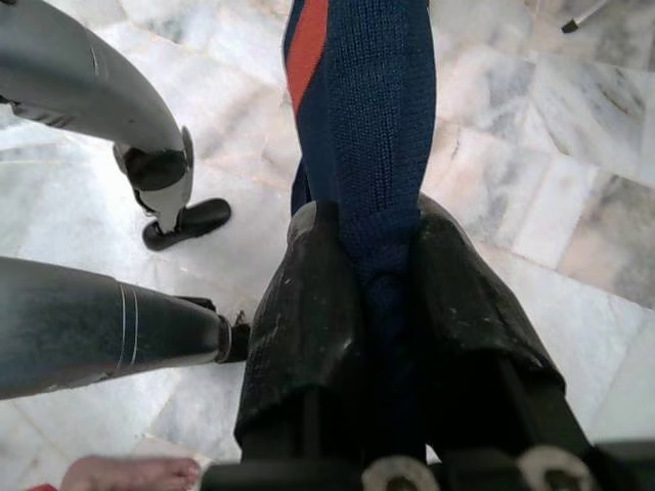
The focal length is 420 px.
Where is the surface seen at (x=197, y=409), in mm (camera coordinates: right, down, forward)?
(-246, 322, 777)

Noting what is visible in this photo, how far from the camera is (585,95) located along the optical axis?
1.056 meters

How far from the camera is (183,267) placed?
853 millimetres

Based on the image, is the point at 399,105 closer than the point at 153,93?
Yes

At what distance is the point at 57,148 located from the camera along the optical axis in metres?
0.924

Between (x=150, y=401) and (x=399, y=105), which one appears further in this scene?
(x=150, y=401)

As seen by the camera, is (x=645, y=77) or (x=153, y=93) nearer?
(x=153, y=93)

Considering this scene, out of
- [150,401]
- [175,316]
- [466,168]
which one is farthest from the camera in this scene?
[466,168]

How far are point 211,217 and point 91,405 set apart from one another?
0.425 meters

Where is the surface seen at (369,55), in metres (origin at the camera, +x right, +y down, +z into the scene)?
(0.008, -0.033, 0.073)

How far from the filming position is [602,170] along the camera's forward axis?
1001 mm

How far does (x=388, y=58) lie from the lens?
73 millimetres

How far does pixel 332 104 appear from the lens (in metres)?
0.076

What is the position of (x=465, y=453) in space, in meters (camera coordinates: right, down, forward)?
(0.026, 0.040, 0.077)

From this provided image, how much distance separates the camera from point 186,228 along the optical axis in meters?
0.845

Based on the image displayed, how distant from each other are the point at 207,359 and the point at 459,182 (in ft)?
2.319

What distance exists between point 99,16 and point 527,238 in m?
1.146

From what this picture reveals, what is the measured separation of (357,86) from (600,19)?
141.3 cm

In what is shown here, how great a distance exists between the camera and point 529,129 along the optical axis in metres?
1.013

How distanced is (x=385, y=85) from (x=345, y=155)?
0.014 m

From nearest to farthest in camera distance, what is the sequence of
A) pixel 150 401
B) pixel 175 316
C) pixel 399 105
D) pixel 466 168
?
pixel 399 105 → pixel 175 316 → pixel 150 401 → pixel 466 168

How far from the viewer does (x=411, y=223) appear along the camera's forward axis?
0.238 feet

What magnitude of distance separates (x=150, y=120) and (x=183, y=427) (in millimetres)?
583
